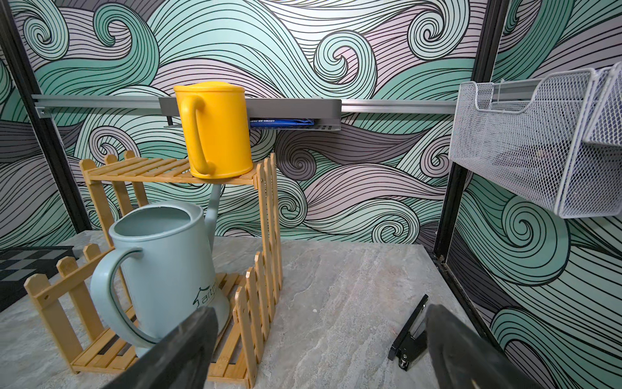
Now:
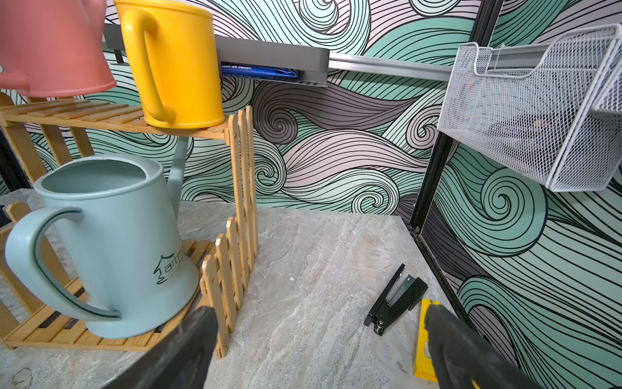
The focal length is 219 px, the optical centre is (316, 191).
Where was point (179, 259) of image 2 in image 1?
[213, 291]
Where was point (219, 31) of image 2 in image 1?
[247, 90]
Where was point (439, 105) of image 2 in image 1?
[449, 136]
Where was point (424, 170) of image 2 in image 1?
[442, 198]
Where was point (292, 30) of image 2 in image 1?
[307, 83]
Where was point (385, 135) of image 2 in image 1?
[399, 166]
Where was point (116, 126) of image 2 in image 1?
[169, 179]
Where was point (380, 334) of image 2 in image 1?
[405, 369]
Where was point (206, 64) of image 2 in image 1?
[240, 127]
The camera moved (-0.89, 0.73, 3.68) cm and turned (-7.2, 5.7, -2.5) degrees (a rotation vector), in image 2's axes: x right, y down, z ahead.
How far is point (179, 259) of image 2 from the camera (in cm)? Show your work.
Same point in image 1: (213, 291)
Lens distortion: small, but non-square pixels can throw off triangulation
Depth ≈ 33.0 cm
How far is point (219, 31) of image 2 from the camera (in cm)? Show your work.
Same point in image 1: (247, 90)
Lens distortion: small, but non-square pixels can throw off triangulation
Depth ≈ 52.7 cm
